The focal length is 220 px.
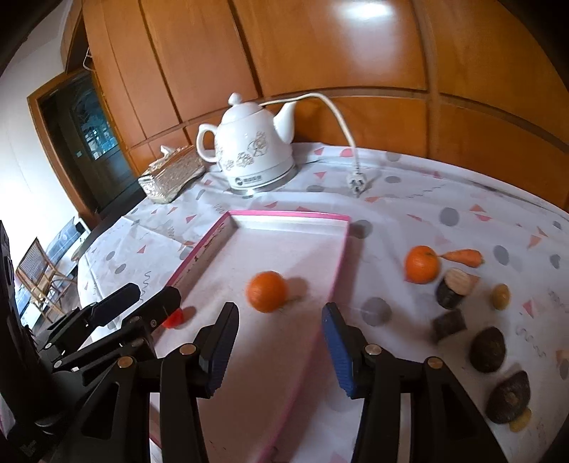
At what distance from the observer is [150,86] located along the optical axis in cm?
56.8

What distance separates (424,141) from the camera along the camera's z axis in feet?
1.042

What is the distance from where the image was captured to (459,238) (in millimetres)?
219

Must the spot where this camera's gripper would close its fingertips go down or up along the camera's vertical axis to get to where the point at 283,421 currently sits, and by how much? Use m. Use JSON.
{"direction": "down", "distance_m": 0.097}

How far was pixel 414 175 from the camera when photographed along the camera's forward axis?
33.3cm

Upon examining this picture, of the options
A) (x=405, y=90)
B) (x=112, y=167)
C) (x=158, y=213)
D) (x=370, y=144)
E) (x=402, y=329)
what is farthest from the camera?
(x=112, y=167)

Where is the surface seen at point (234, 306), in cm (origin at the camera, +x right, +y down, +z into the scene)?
(-2.5, 3.2, 11.7)

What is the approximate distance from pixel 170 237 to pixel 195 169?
0.913 ft

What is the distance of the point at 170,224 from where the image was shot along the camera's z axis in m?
0.432

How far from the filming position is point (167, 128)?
70.4cm

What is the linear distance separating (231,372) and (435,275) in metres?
0.222

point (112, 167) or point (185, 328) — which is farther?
point (112, 167)

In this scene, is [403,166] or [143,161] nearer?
[403,166]

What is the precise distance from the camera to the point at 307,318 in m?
0.202

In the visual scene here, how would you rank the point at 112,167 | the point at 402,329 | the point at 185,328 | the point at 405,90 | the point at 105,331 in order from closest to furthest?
the point at 402,329, the point at 185,328, the point at 105,331, the point at 405,90, the point at 112,167

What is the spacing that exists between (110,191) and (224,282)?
14.165 feet

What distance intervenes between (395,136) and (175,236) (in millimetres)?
474

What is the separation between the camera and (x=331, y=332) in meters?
0.098

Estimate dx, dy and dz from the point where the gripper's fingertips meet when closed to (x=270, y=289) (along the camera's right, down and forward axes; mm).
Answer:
(-9, 0, 65)

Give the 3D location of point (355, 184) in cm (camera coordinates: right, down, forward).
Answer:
(12.4, -10.4, 33.4)

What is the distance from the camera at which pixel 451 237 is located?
0.736 ft

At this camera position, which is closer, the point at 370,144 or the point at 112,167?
the point at 370,144

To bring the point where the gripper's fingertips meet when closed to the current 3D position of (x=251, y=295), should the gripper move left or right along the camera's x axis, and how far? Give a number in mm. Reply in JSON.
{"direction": "left", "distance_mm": 27}

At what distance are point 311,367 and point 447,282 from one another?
0.492ft

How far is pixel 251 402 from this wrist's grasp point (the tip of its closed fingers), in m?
0.101

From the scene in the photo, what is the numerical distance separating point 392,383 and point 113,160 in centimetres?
459.7

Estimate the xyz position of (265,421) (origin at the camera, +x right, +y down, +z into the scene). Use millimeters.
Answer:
(-12, 141, 137)
